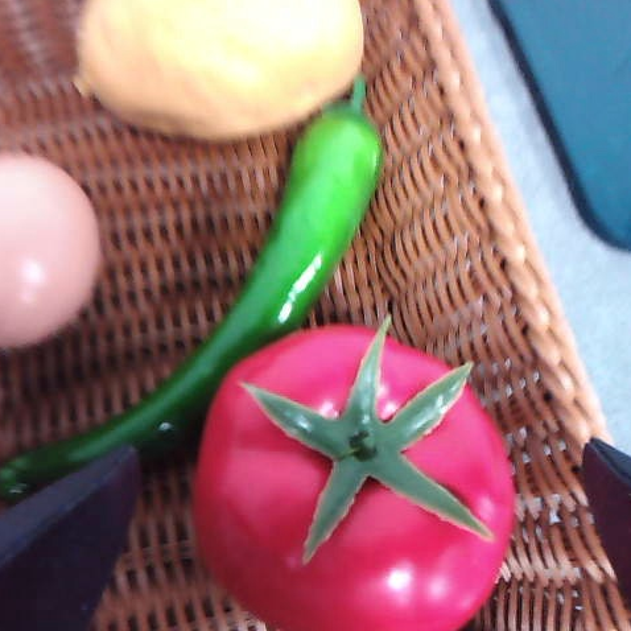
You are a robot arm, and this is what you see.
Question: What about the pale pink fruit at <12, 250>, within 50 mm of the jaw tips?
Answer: no

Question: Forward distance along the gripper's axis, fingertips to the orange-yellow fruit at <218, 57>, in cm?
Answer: 9.2 cm

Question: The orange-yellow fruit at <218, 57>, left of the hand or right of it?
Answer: left

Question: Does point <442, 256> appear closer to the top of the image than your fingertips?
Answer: yes

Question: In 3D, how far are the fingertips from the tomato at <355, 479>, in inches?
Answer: 0.3 in

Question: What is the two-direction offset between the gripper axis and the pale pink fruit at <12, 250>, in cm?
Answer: 9.7 cm left, 3.0 cm up

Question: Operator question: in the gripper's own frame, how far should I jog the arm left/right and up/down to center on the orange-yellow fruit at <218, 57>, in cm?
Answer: 4.5 cm left, 8.0 cm up

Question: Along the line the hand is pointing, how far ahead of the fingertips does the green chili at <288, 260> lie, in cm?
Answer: 7.7 cm

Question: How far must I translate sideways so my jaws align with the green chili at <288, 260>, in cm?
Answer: 2.5 cm left

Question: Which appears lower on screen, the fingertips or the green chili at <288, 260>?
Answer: the fingertips

